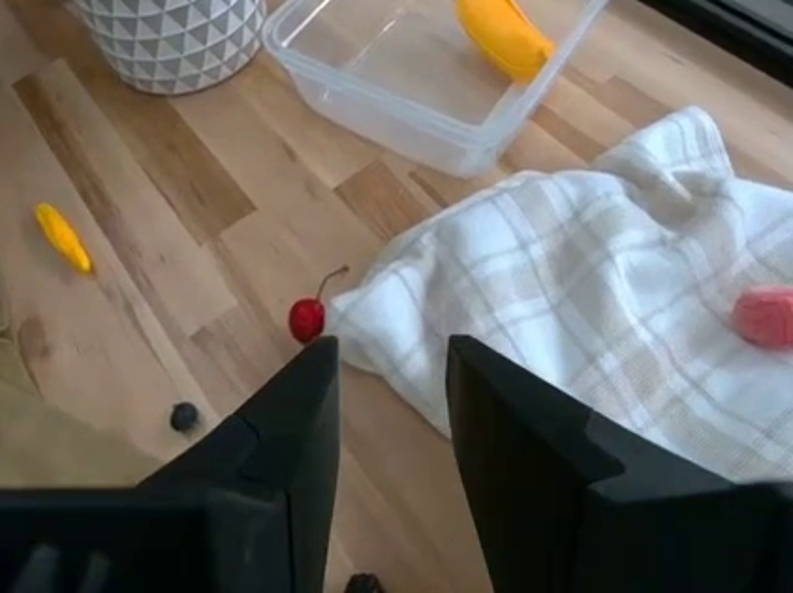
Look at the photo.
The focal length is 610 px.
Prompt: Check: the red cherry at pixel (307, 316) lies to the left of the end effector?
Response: yes

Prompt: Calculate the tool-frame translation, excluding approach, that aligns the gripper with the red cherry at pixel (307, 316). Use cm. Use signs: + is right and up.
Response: (-2.9, -8.7)

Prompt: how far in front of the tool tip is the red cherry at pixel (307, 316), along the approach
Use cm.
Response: 19.5

